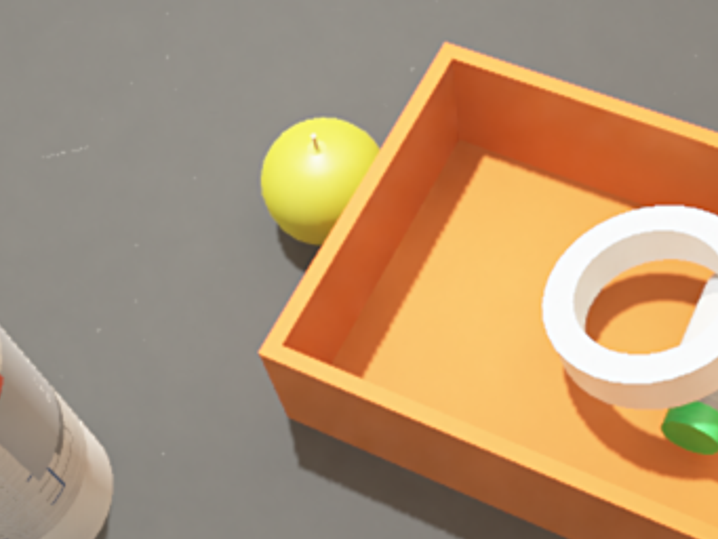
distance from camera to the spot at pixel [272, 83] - 72.8 centimeters.
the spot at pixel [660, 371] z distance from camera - 53.0 centimeters.
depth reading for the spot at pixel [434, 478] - 58.5 centimeters.
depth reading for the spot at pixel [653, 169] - 61.8 centimeters.
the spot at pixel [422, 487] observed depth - 58.7 centimeters.
